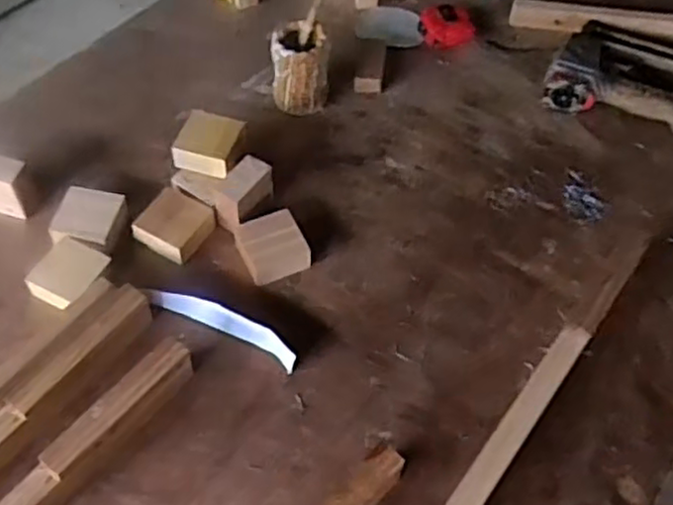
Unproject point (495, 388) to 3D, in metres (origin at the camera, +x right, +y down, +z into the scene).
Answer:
(0.146, 0.125, 0.653)

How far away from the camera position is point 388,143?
2.713ft

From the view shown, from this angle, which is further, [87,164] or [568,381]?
[87,164]

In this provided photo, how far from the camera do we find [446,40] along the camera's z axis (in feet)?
2.922

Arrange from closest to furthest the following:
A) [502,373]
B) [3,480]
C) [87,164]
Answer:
1. [3,480]
2. [502,373]
3. [87,164]

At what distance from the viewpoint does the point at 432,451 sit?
625 mm

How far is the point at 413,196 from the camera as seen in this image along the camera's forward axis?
0.780 m

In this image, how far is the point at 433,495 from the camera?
1.982ft

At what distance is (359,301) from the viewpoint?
709 mm

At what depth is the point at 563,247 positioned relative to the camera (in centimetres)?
74.4

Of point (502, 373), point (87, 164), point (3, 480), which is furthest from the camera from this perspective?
point (87, 164)

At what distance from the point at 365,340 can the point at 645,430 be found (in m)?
0.262

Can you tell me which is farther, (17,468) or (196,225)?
(196,225)

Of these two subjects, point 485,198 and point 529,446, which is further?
point 485,198

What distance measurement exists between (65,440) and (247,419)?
0.157 m

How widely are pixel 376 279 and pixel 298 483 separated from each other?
8.54 inches

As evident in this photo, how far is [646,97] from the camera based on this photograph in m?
0.823

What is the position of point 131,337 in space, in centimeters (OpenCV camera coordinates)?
(-19.2, 7.9, 65.9)

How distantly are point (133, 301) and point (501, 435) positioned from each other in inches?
13.63

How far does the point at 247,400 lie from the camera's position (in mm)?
654

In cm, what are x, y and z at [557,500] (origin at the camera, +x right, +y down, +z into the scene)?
(18.7, 21.0, 60.3)

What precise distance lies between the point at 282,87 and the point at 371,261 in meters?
0.238

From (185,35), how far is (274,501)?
1.866 ft
